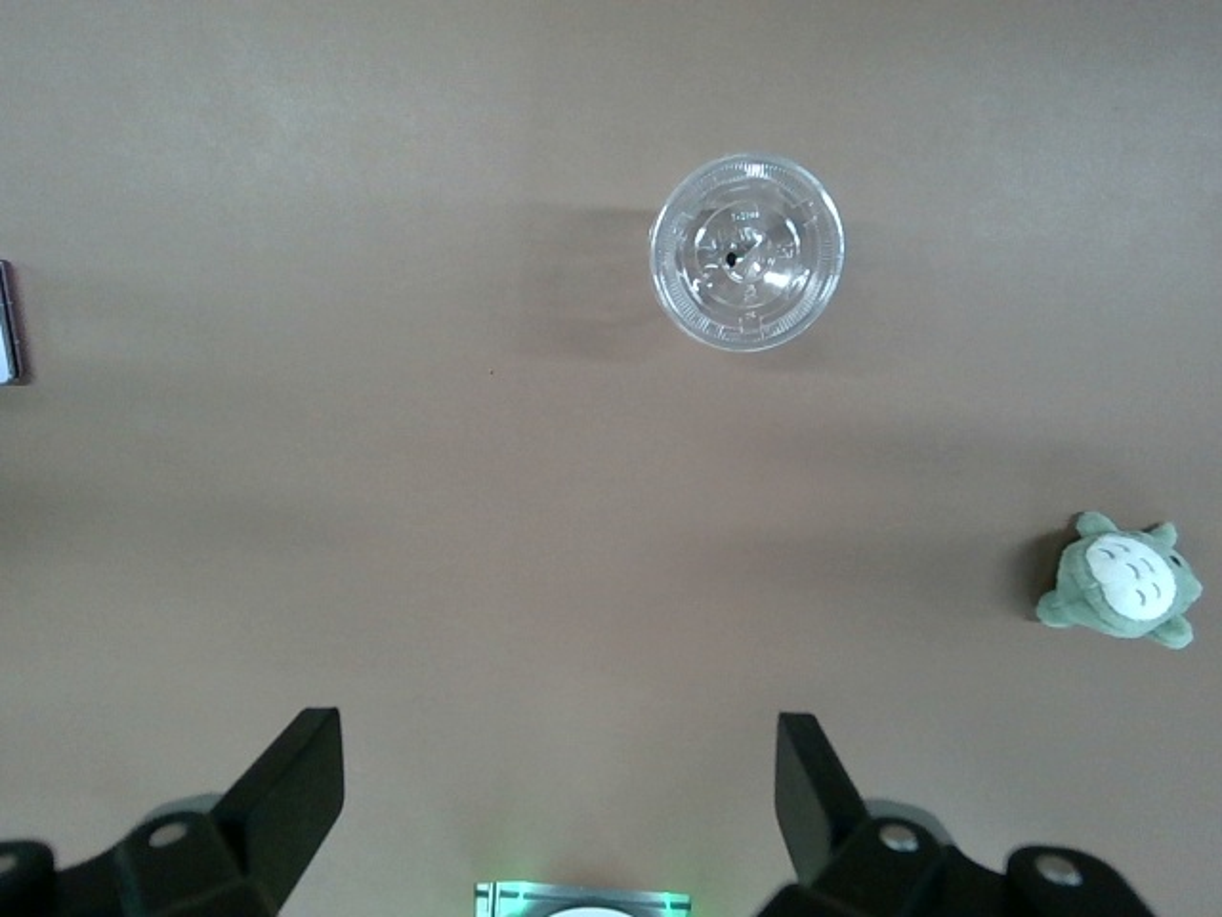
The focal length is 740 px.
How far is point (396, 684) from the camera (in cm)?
61.0
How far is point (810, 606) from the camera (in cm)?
58.9
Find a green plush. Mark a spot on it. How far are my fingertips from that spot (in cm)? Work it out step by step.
Where the fingertips would meet: at (567, 730), depth ≈ 16.4 cm
Green plush: at (1121, 581), depth ≈ 51.3 cm
Ahead = object depth - fingertip depth = 51.3 - 16.4 = 34.9 cm
Right of the fingertips ≈ 36.5 cm
Down from the fingertips ≈ 2.5 cm
Straight-line distance = √(ahead² + right² + down²) = √(34.9² + 36.5² + 2.5²) = 50.6 cm
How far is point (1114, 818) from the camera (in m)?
0.645
